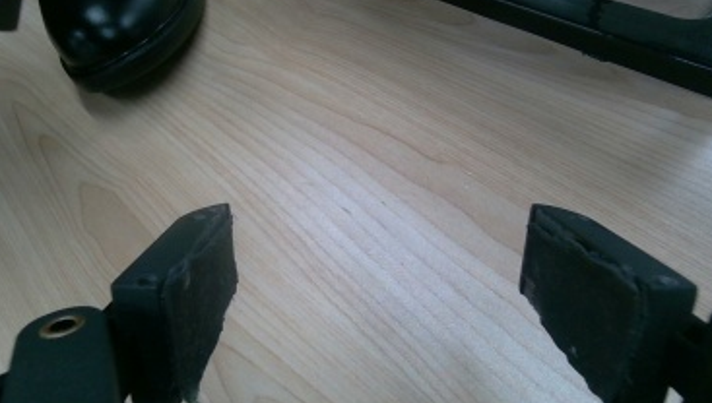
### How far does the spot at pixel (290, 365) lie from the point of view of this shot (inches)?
about 6.3 inches

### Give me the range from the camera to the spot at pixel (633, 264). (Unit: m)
about 0.064 metres

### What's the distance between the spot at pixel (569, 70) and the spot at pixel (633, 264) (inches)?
about 7.3 inches

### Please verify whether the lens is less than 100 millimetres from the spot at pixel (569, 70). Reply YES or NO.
NO

